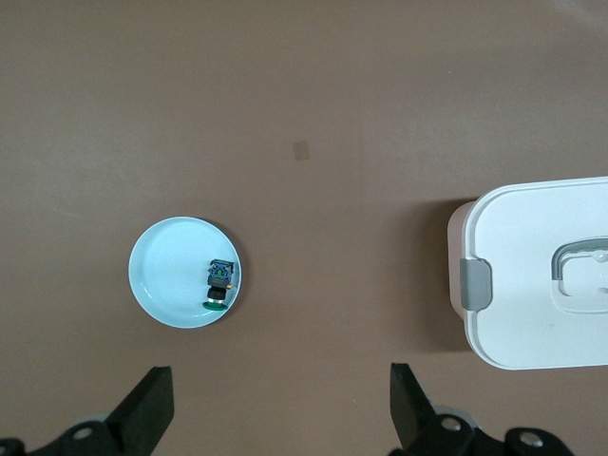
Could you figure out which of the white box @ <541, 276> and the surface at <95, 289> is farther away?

That would be the surface at <95, 289>.

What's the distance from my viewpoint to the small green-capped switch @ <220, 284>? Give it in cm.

Its depth is about 58.5 cm.

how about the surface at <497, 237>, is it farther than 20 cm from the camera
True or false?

True.

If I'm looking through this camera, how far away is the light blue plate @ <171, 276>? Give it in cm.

Somewhere near 61.3 cm.

